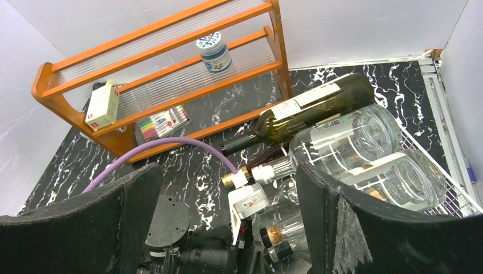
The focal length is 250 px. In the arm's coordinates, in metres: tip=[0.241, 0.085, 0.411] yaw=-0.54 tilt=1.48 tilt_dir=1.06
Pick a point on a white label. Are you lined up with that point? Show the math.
White label: pixel (317, 95)
Going straight down, the gripper lands at: (295, 263)
Gap right in the picture ≈ 0.088 m
Gap up in the picture ≈ 0.242 m
Picture right, in the arm's axes = (cos(yaw), sin(yaw)) = (cos(-0.54), sin(-0.54)) = (0.858, -0.514)
Picture up, in the arm's axes = (-sin(yaw), cos(yaw)) = (0.514, 0.858)
Move = gap right · picture right + gap up · picture up = 0.088 · (0.858, -0.514) + 0.242 · (0.514, 0.858) = (0.200, 0.162) m
New position = tip + move = (0.241, 0.085) + (0.200, 0.162) = (0.441, 0.247) m
Length of the move = √(0.200² + 0.162²) = 0.257 m
Lined up (within 0.02 m)? 0.257 ≥ 0.02, so no
